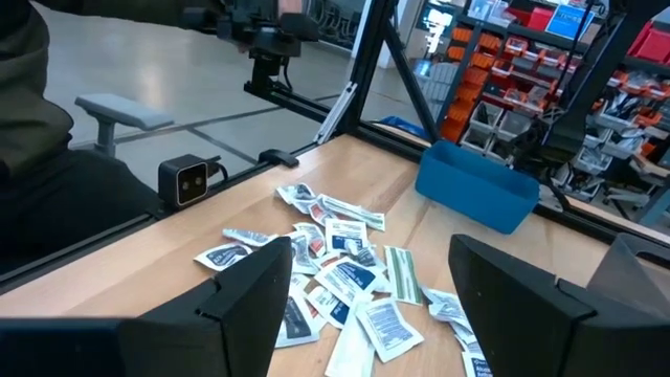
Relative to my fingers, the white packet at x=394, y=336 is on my right.
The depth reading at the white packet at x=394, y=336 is 11.9 inches.
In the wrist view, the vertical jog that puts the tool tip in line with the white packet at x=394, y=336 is 6.8 inches down.
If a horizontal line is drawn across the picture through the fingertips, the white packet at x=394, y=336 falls below it.
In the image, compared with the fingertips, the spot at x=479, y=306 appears lower.
